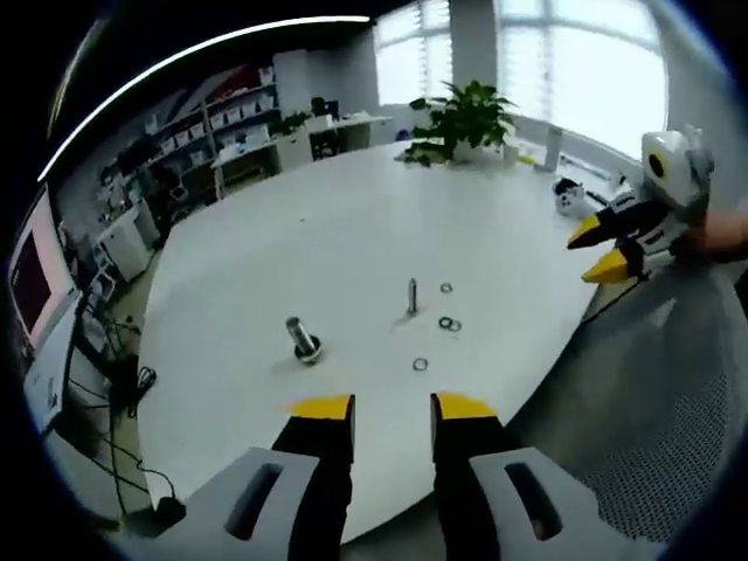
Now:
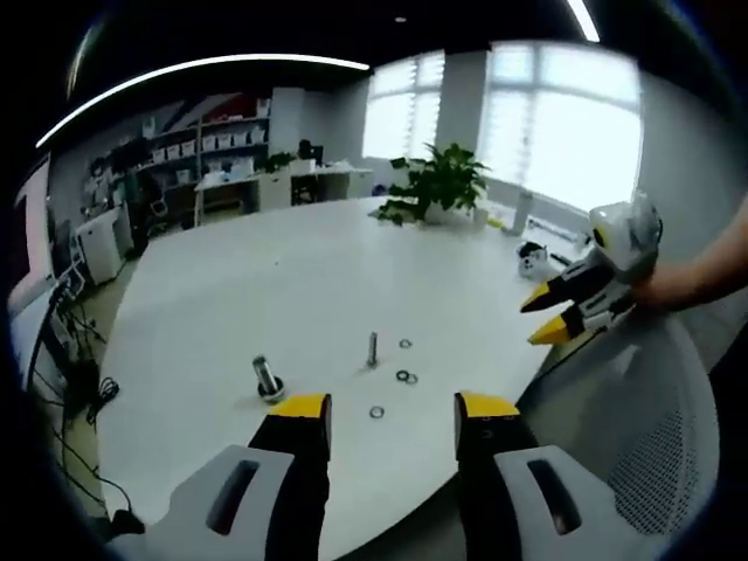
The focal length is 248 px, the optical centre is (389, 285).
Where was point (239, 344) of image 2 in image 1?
[272, 308]
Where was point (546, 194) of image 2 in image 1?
[574, 131]
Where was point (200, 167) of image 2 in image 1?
[214, 145]
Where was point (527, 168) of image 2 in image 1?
[551, 105]
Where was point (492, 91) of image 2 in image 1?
[504, 28]
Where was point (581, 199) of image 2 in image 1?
[610, 136]
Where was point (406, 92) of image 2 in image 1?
[413, 37]
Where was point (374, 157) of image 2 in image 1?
[392, 104]
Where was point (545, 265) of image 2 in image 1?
[582, 203]
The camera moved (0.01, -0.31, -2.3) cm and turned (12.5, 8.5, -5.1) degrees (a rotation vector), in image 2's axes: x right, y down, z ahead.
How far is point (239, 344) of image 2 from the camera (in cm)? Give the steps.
In image 1: (272, 308)
Lens distortion: too large to triangulate
Depth ~ 34.8 cm
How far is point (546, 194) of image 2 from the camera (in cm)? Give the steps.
In image 1: (574, 131)
Lens distortion: too large to triangulate
Depth ~ 196.8 cm
